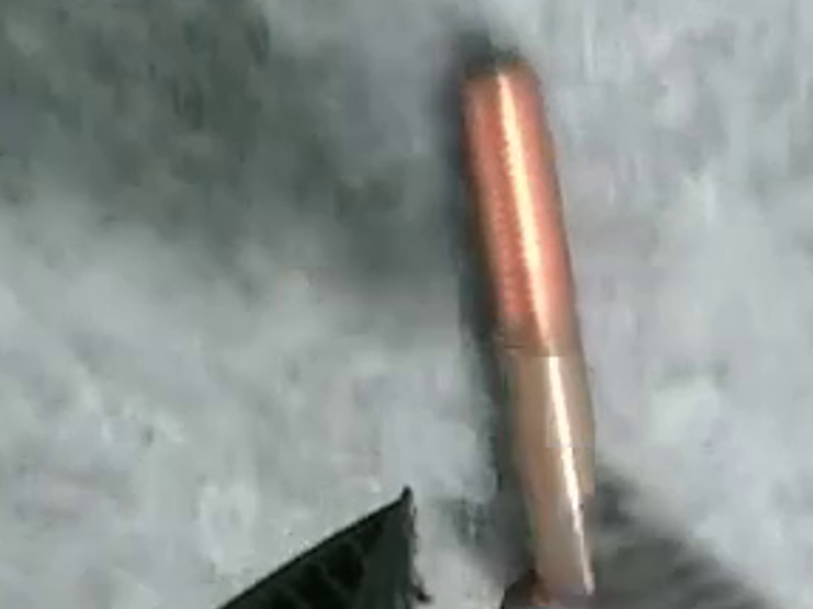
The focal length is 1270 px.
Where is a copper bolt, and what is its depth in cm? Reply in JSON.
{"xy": [505, 123], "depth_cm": 13.4}
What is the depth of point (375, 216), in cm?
14.4
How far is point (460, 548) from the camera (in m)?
0.162
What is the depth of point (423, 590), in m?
0.165
